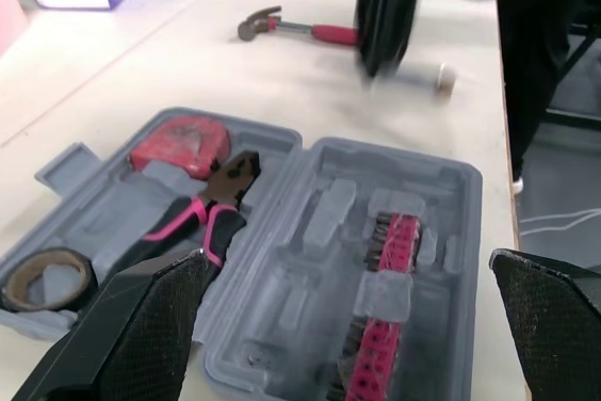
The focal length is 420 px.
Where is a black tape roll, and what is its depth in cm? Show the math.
Location: (15, 290)
Opposite edges: (7, 279), (95, 279)
Span in the image = 95 − 7 = 88 px
True span ≈ 4.7 cm
Distance from the camera = focal length × true span / span in the image = 420 × 4.7 / 88 = 22.4 cm
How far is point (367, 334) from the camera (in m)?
0.202
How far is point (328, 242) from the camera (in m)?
0.251
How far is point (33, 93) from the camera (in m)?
0.390
